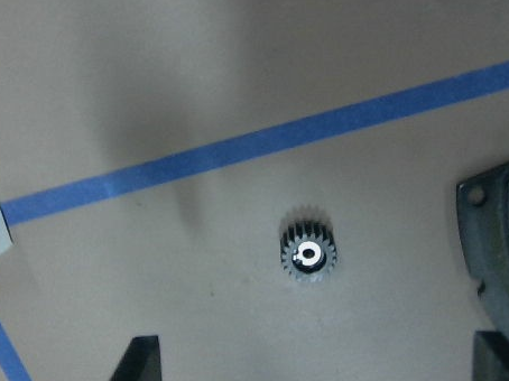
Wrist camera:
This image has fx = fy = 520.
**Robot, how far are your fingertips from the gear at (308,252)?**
About 49 millimeters.

